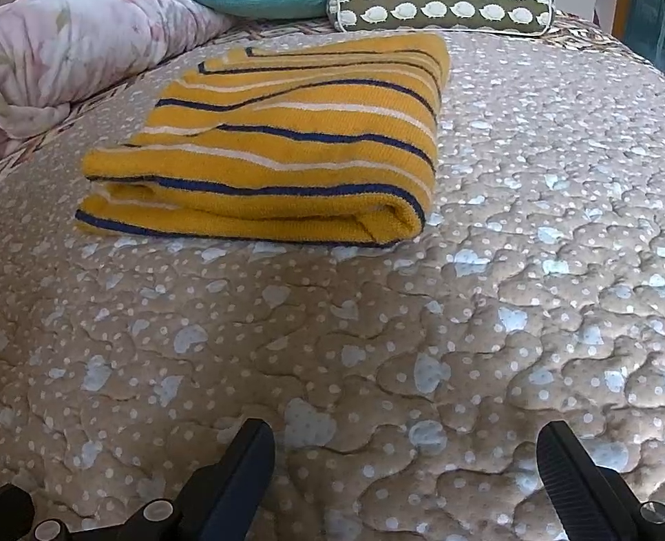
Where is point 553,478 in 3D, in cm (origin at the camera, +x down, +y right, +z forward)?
(5.2, 5.5, 8.6)

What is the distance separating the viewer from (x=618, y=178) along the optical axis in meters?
0.227

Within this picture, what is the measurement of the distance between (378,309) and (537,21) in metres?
0.741

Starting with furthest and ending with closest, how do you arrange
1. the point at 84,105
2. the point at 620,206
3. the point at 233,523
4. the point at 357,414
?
the point at 84,105
the point at 620,206
the point at 357,414
the point at 233,523

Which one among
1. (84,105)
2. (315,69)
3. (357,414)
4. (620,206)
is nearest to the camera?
(357,414)

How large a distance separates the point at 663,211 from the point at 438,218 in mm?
146

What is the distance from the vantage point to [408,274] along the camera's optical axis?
0.175 m

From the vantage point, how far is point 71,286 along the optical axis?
205mm

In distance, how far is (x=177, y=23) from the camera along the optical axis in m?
0.699

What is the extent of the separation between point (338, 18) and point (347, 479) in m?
0.768

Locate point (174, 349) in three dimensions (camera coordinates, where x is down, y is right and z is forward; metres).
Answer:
(0.030, -0.064, 0.159)

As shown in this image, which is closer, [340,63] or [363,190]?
[363,190]

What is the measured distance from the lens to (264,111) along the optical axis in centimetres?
22.1

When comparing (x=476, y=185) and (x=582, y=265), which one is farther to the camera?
(x=476, y=185)

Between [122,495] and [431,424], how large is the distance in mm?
106

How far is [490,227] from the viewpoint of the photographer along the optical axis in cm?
19.7

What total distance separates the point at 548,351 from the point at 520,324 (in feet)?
0.052

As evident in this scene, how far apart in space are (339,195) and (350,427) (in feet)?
0.320

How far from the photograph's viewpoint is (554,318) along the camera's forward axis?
0.150 m

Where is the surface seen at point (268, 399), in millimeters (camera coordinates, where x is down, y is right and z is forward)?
(42, -22, 137)

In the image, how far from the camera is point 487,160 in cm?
24.9

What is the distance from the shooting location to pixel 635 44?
2.071 meters
